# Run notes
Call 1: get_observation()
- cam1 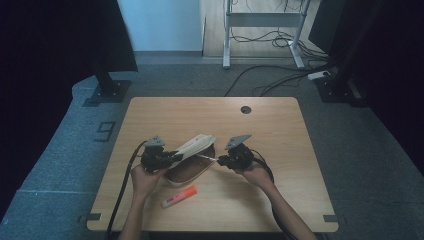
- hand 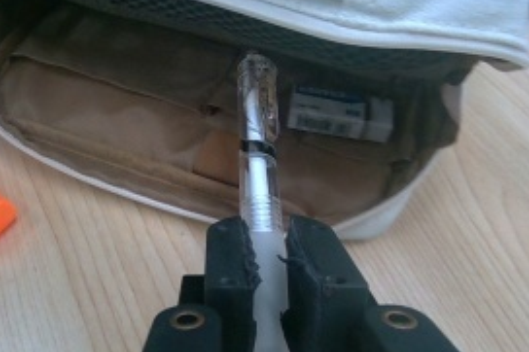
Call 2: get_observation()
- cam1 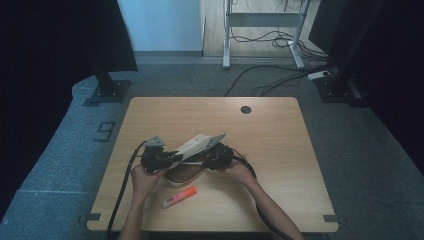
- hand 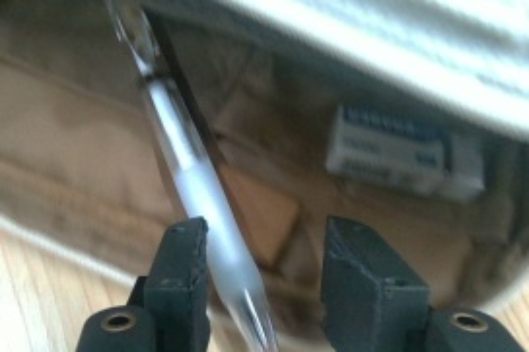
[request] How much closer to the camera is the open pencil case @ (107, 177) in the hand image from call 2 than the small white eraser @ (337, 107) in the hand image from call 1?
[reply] 4.4 centimeters
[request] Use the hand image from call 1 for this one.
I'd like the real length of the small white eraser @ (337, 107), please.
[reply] approximately 4.2 centimeters
